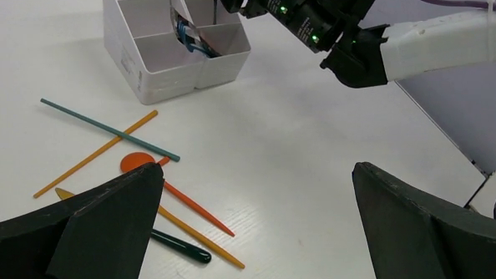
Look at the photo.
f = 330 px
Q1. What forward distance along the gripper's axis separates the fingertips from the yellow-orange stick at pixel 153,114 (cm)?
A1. 23.7

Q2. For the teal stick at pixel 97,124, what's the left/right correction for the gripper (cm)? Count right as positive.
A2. -22.0

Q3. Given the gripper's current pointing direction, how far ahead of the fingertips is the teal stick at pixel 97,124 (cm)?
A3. 19.7

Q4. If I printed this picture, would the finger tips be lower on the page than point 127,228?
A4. no

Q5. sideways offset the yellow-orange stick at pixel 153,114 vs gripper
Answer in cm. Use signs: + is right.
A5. -16.2

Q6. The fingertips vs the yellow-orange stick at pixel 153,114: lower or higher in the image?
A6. lower

